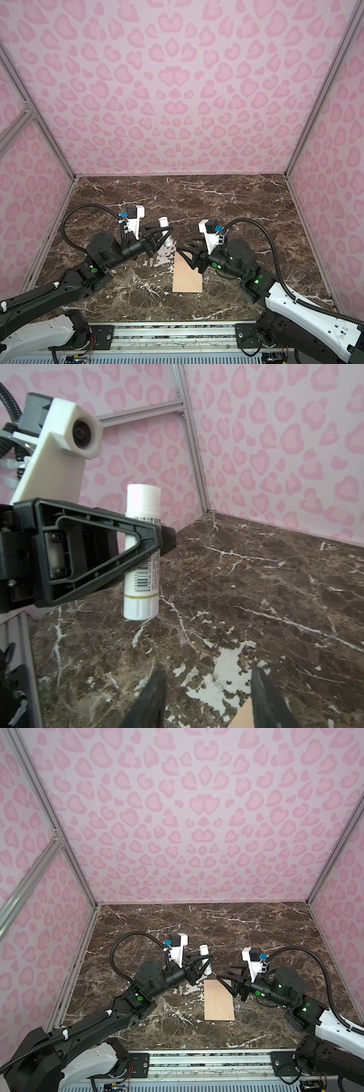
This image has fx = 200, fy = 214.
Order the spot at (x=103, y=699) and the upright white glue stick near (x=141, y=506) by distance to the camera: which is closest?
the upright white glue stick near (x=141, y=506)

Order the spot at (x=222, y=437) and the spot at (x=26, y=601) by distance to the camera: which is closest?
the spot at (x=26, y=601)

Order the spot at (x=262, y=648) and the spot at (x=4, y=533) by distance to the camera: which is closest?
the spot at (x=4, y=533)

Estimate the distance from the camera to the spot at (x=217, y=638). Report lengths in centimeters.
approx. 39.3 centimeters

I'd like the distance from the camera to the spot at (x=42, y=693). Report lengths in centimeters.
approx. 41.8 centimeters

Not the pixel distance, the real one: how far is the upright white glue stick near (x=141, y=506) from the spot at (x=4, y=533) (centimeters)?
approx. 7.9 centimeters

